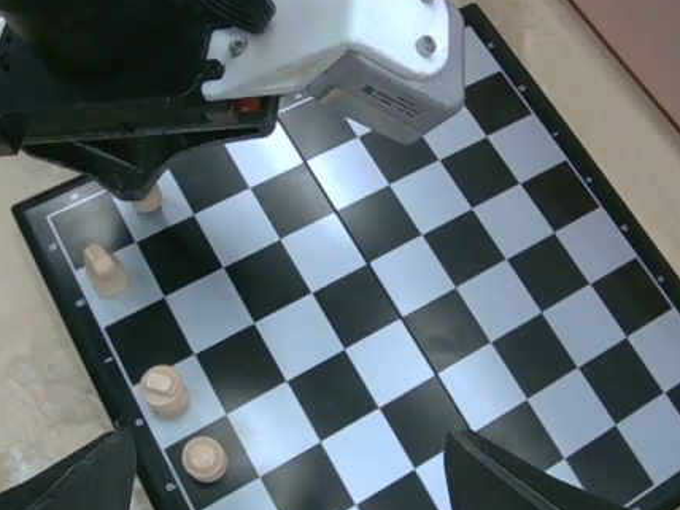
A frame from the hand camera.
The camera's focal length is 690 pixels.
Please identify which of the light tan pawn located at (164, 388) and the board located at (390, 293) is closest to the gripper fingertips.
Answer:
The light tan pawn
